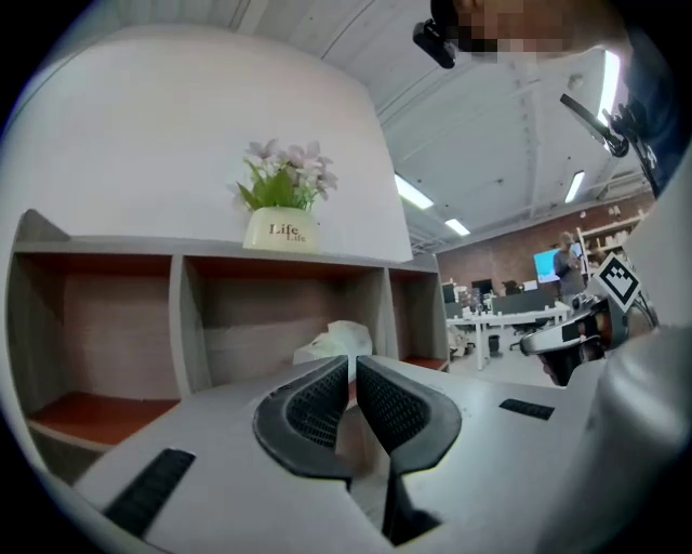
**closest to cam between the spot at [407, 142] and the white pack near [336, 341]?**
white pack near [336, 341]

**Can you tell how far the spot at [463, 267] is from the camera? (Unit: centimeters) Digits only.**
432.6

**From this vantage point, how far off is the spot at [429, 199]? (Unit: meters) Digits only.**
2.063

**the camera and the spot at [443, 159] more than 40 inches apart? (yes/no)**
yes

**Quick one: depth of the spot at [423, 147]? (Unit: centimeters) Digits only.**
162.0

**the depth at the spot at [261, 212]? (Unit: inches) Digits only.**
8.4

